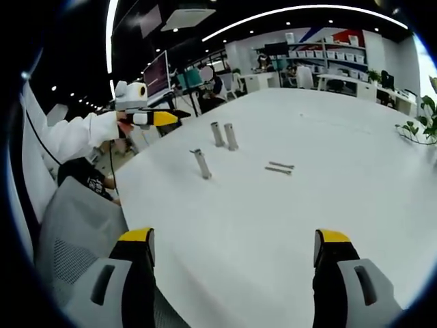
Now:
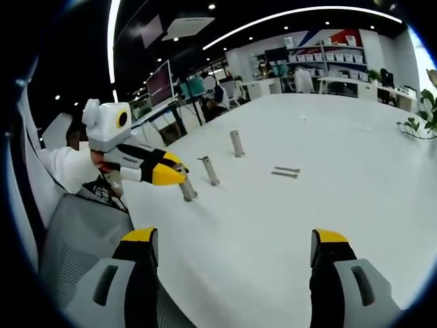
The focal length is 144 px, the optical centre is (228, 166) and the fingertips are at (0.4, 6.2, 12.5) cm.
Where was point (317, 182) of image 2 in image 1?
[311, 180]
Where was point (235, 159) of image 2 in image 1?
[229, 153]
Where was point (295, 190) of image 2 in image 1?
[289, 187]
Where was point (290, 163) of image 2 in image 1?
[285, 160]
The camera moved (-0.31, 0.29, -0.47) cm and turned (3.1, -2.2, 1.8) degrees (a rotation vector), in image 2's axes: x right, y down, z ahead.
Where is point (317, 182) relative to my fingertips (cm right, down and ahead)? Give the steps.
Match in image 1: (311, 180)
Lens distortion: too large to triangulate
Depth: about 21.9 cm
Right of the camera: about 15.6 cm
Down from the camera: about 2.7 cm
Offset = (right, down, depth) - fingertips = (15.6, 2.7, 21.9) - (0.4, 6.2, 12.5) = (15.2, -3.5, 9.4) cm
Is that point where the fingertips would close? no
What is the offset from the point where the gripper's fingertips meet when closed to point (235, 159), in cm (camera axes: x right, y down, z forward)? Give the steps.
Match in image 1: (229, 153)
Lens distortion: small
Corrected for the turn = (229, 153) rotated by (-3.1, 2.2, -1.8) degrees = (234, 161)
Shift in y = 161 - 159 = 2 px, too small to triangulate
Depth: about 35.6 cm
Right of the camera: about 1.9 cm
Down from the camera: about -1.7 cm
Offset = (right, down, depth) - fingertips = (1.9, -1.7, 35.6) - (0.4, 6.2, 12.5) = (1.5, -7.9, 23.1) cm
Is that point where the fingertips would close? no
